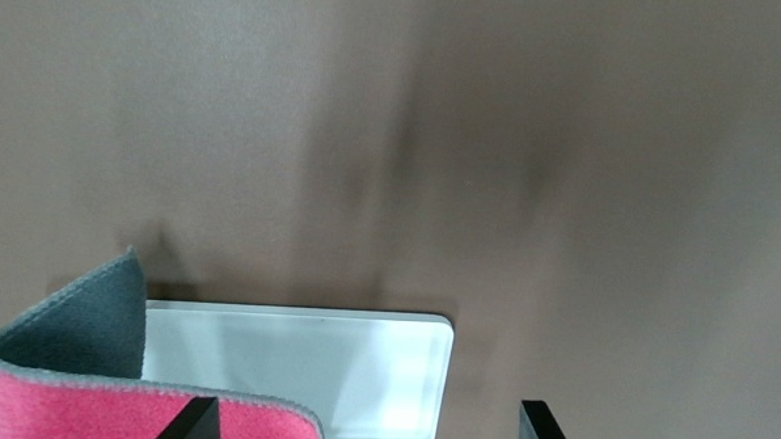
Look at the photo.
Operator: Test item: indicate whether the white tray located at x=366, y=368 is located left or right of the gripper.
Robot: Left, that's it.
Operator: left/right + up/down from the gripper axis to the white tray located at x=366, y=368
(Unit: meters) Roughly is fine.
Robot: The gripper should go 0.01 m to the left and 0.04 m down.
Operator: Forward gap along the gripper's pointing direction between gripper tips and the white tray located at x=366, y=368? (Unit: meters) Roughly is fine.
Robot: The white tray located at x=366, y=368 is 0.15 m ahead.
